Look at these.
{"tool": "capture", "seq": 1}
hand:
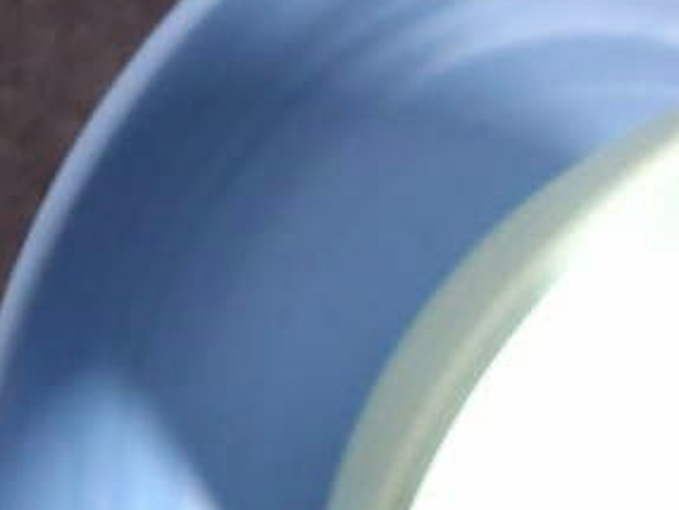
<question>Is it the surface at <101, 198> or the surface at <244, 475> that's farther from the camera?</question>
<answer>surface at <244, 475></answer>
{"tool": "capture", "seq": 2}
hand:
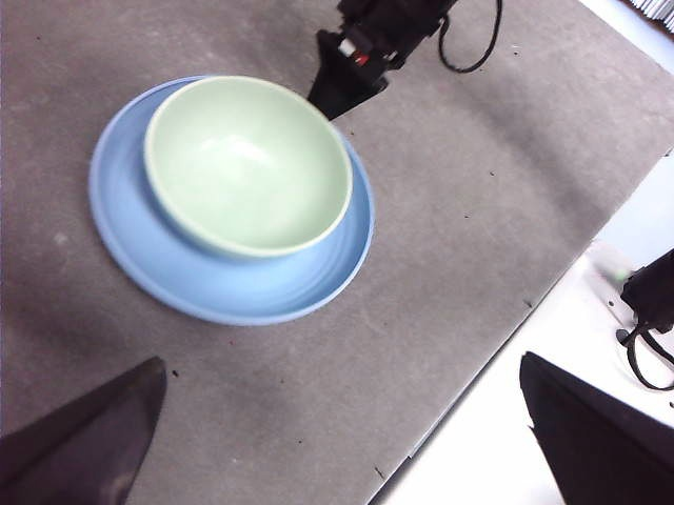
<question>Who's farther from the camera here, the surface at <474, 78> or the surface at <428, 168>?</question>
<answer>surface at <474, 78></answer>
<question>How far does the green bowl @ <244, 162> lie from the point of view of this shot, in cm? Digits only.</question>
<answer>39</answer>
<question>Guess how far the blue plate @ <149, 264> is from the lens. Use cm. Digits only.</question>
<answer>32</answer>
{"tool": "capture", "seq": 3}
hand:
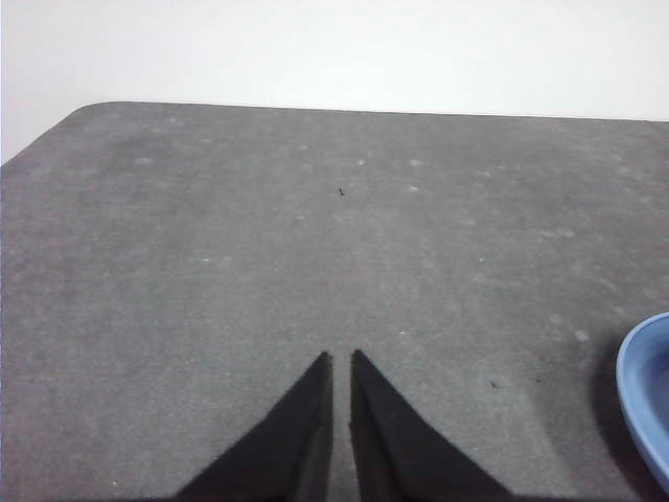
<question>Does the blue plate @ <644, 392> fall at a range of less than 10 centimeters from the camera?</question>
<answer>no</answer>
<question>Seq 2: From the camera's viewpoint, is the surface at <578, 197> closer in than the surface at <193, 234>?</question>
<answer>no</answer>
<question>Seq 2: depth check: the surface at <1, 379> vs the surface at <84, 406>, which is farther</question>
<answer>surface at <1, 379></answer>
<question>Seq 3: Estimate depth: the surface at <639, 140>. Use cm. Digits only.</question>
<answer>68</answer>
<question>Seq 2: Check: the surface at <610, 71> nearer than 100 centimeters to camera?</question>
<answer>yes</answer>
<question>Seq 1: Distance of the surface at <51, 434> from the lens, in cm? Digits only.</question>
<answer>14</answer>
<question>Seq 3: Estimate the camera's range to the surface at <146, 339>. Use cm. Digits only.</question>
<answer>29</answer>
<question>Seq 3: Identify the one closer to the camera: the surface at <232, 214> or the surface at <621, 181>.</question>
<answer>surface at <232, 214></answer>
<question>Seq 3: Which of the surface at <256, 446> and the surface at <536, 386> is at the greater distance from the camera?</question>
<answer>surface at <536, 386></answer>
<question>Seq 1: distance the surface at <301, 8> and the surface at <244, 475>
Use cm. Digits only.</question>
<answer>7</answer>
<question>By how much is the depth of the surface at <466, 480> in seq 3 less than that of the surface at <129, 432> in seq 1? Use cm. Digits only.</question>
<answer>8</answer>
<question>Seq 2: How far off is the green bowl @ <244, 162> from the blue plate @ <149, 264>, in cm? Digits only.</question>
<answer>12</answer>
